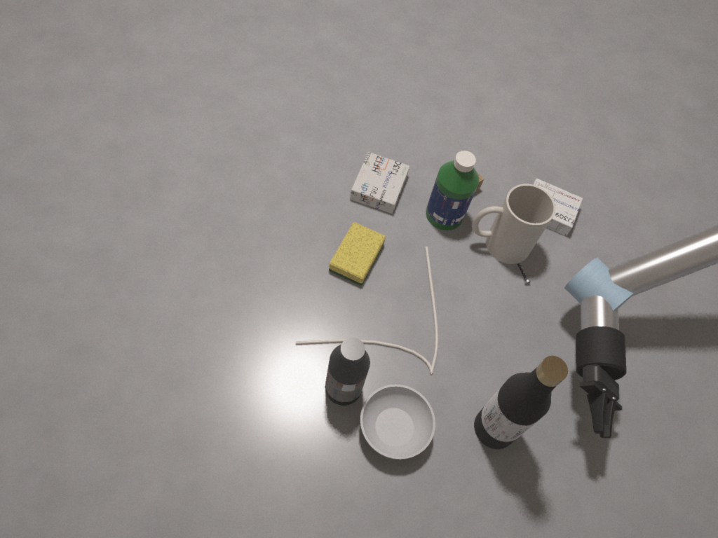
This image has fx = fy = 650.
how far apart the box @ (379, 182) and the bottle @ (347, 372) Roughly 378 millimetres
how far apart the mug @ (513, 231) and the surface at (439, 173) Roughly 143 millimetres
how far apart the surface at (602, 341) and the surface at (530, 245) Roughly 203 millimetres
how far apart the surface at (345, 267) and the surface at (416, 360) Roughly 176 millimetres
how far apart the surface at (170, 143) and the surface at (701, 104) Roughly 1015 millimetres
